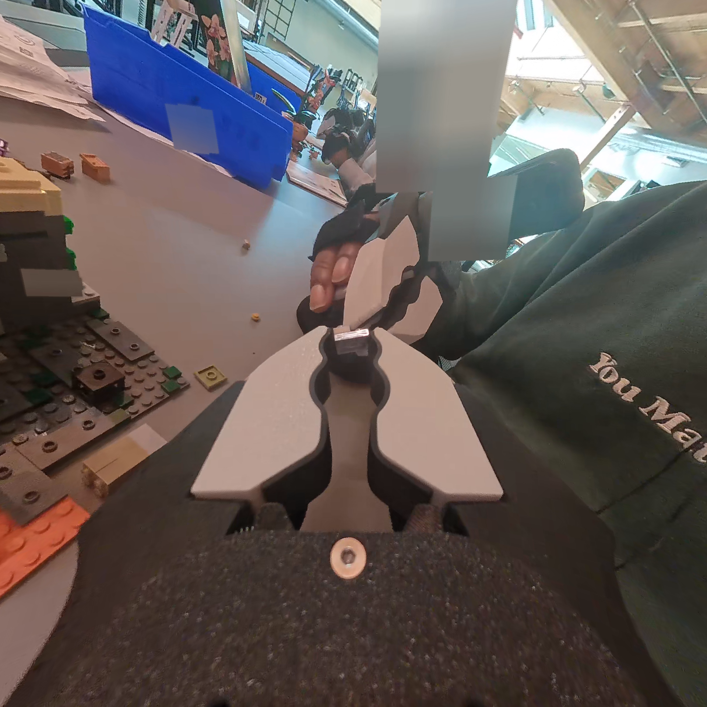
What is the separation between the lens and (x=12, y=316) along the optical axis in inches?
6.28

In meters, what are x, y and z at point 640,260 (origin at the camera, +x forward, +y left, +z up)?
(0.250, -0.241, 0.078)

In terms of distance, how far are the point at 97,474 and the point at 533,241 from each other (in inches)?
17.88

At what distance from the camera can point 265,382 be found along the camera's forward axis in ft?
0.304

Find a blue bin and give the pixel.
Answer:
(183, 95)

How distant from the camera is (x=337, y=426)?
9.49 inches

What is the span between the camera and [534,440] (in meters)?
0.241

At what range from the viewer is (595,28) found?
3.631 metres

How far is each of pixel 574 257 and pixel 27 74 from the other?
0.660 m

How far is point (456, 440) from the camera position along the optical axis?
75mm

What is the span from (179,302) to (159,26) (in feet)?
2.972

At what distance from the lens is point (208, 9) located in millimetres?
705

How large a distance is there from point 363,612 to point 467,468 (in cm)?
3.7

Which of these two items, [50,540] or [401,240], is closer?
[50,540]

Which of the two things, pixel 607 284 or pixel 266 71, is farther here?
pixel 266 71

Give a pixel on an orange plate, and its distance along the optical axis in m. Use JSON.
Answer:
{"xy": [34, 535], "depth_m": 0.119}

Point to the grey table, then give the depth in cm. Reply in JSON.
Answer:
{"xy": [183, 245], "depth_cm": 30.4}

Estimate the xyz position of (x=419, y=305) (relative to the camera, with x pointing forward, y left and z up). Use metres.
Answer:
(0.183, -0.040, 0.029)

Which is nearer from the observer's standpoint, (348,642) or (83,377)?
(348,642)

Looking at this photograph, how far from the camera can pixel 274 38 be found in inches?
173.51
